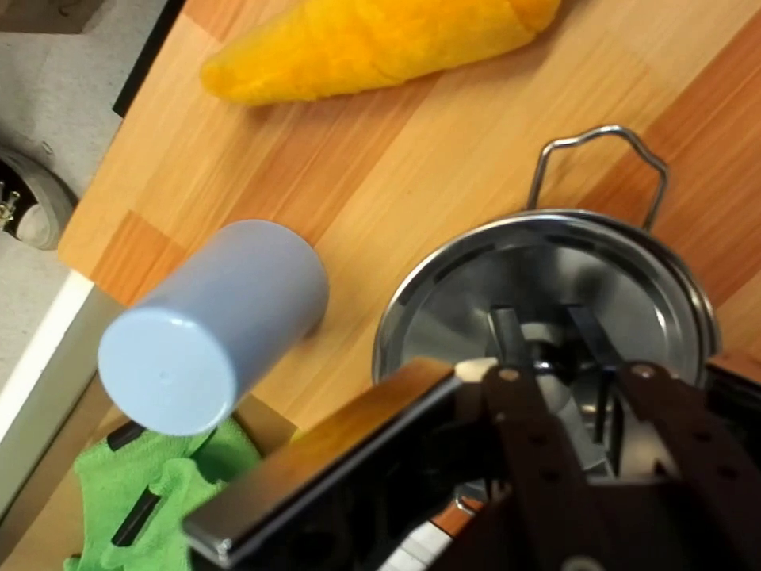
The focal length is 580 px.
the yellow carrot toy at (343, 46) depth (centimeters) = 15.3
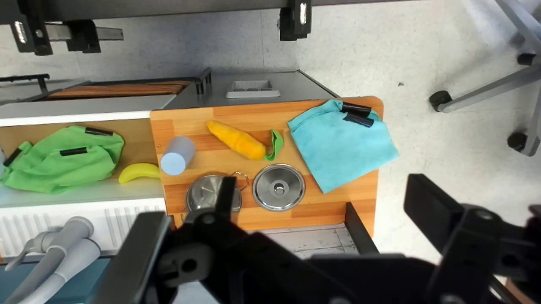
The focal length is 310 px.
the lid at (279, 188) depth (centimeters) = 57.1
